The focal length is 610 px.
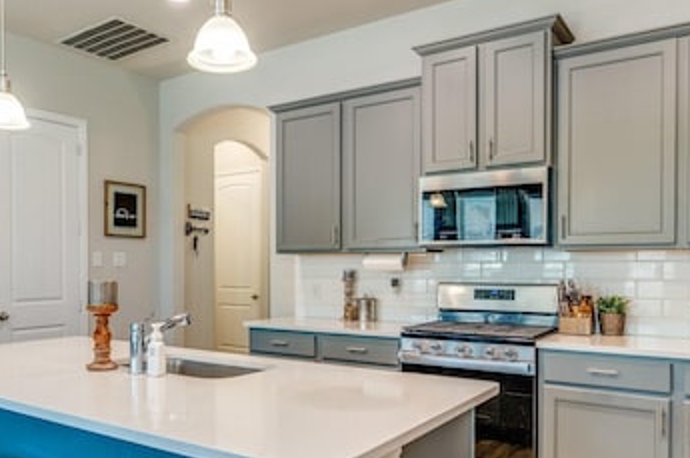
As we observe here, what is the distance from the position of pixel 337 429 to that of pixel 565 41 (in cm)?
291

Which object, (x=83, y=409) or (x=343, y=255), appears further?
(x=343, y=255)

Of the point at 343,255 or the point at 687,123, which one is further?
the point at 343,255

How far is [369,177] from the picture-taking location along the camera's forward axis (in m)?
4.04

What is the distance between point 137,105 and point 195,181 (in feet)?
2.91

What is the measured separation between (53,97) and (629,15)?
3866mm

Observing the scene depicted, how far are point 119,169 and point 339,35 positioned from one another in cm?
211

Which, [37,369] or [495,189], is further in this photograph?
[495,189]

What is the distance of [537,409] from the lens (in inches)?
120

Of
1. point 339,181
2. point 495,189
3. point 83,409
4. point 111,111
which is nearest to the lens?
point 83,409

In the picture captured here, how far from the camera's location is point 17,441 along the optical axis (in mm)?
2085

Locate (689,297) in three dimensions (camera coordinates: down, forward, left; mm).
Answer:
(363, 3286, -1766)

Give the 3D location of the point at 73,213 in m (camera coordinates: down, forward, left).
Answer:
(-0.12, 4.64, 2.13)

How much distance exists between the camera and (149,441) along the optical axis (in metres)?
1.34

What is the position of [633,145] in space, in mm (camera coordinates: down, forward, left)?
(-406, 3210, -1422)

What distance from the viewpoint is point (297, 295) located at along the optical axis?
4.66 metres

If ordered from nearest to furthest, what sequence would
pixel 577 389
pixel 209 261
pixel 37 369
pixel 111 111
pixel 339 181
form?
pixel 37 369, pixel 577 389, pixel 339 181, pixel 111 111, pixel 209 261

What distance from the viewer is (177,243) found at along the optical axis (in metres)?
5.38

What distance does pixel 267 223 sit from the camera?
6.55 metres

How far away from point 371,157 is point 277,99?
1.16 meters

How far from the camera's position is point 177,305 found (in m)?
5.38

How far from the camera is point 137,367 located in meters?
2.07

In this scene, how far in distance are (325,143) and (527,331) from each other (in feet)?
6.00
